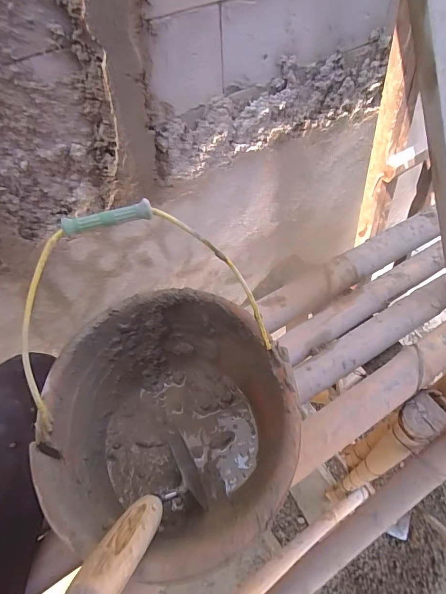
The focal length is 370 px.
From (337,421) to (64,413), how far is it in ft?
1.250

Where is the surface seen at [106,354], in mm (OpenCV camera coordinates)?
(-150, 74, 485)

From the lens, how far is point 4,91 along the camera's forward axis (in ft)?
2.139

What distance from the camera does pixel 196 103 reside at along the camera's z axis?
0.898 meters

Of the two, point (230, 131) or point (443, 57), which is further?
point (230, 131)

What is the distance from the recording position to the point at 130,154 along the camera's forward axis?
863mm

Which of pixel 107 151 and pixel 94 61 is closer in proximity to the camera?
pixel 94 61

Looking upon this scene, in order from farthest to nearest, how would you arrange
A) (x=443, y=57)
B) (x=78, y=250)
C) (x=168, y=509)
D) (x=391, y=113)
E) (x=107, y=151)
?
(x=391, y=113)
(x=78, y=250)
(x=107, y=151)
(x=443, y=57)
(x=168, y=509)

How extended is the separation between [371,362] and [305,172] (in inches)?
34.53

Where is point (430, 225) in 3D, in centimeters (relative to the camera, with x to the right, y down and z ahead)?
(44.5, -15.4, 78.0)

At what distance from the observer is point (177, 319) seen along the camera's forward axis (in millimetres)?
502

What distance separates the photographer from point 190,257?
49.66 inches

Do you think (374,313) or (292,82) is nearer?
(374,313)

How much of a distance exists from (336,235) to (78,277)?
128.6 cm

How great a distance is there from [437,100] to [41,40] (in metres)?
0.648

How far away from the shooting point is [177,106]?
0.872 metres

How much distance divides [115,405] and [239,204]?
34.53 inches

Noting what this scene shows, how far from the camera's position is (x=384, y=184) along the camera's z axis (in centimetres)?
120.3

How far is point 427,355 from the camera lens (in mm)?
621

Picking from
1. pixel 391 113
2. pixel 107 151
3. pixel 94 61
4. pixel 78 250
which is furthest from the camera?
pixel 391 113

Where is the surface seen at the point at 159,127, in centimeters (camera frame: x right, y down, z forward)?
(-14.9, -39.6, 87.0)

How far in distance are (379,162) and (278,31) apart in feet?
1.687

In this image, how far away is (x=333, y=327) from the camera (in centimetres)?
66.9
